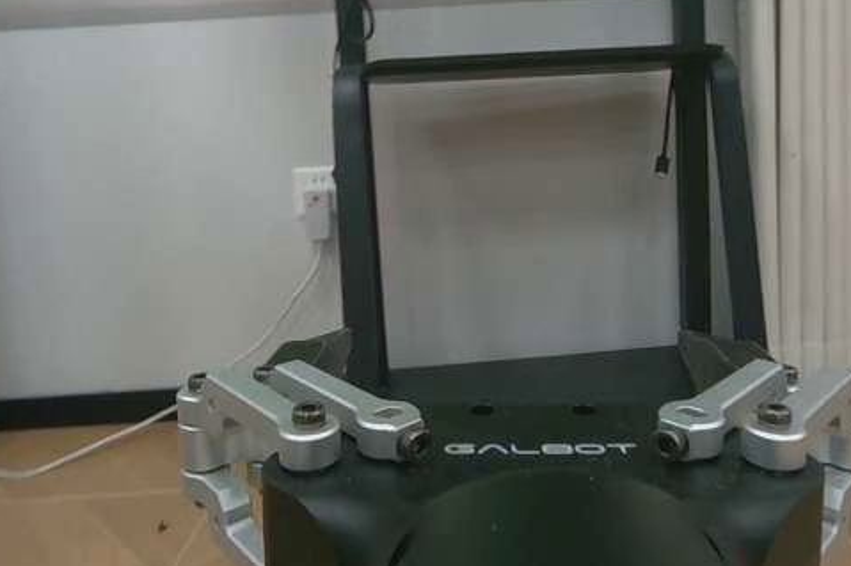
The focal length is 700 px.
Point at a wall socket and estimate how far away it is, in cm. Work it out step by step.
Location: (315, 187)
Opposite edges: (314, 167), (314, 240)
Size in pixels = 240 - 167 = 73 px
True size ≈ 12.2 cm
Distance from the camera = focal length × true size / size in pixels = 700 × 12.2 / 73 = 117.0 cm
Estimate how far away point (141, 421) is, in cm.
118.0
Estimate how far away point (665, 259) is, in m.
1.217
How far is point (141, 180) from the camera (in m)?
1.157
